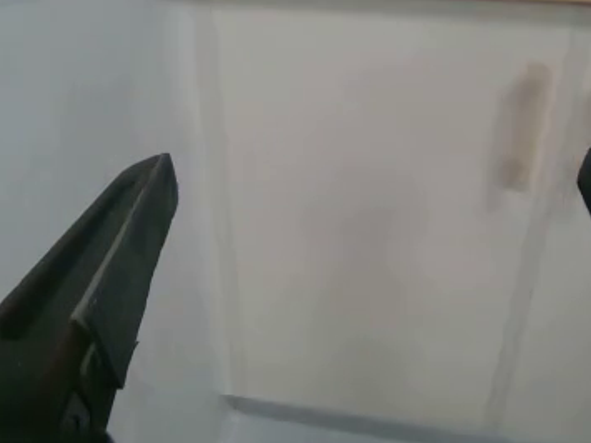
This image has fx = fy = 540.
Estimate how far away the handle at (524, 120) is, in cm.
61.6
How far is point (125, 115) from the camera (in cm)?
52.8
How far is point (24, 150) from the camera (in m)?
0.416
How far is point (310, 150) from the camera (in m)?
0.636
